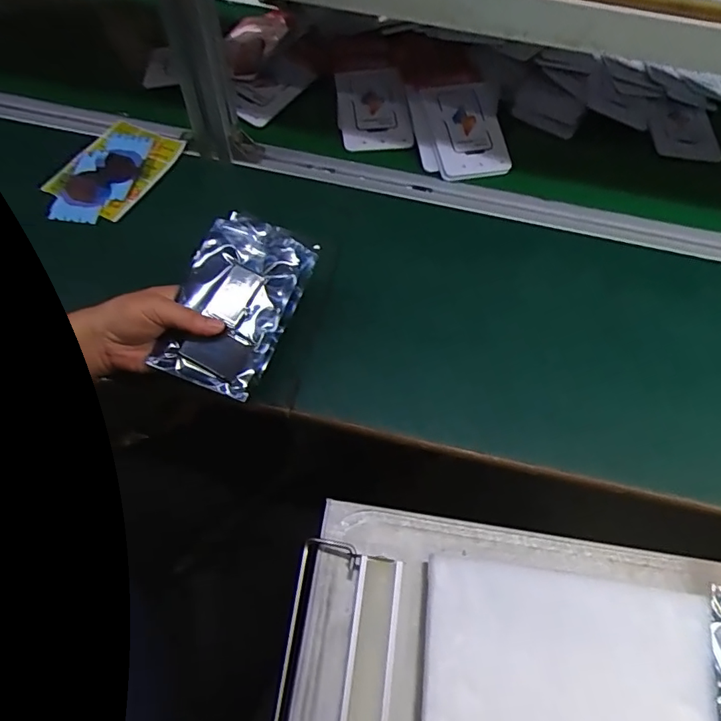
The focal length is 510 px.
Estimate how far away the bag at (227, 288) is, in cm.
44.7
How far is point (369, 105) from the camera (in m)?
0.66
